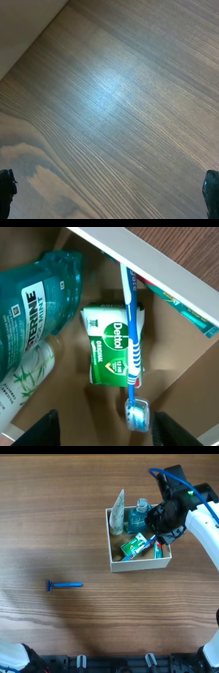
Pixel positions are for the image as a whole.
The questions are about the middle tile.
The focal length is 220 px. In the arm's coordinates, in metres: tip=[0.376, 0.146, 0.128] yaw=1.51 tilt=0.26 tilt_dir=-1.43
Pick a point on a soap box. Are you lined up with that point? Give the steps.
Soap box: at (112, 353)
Spot straight below the gripper: (144, 321)
Offset right in the picture ≈ -0.027 m
Offset up in the picture ≈ -0.034 m
Picture right, in the arm's axes = (cos(yaw), sin(yaw)) = (cos(1.51), sin(1.51)) = (0.061, 0.998)
Picture up, in the arm's axes = (-sin(yaw), cos(yaw)) = (-0.998, 0.061)
Move = offset right × picture right + offset up × picture up = -0.027 × (0.061, 0.998) + (-0.034) × (-0.998, 0.061) = (0.032, -0.029) m
Target = tip + move = (0.376, 0.146) + (0.032, -0.029) = (0.408, 0.117) m
Distance to move = √(0.032² + (-0.029)²) = 0.043 m
Lined up (within 0.02 m)? 0.043 ≥ 0.02, so no
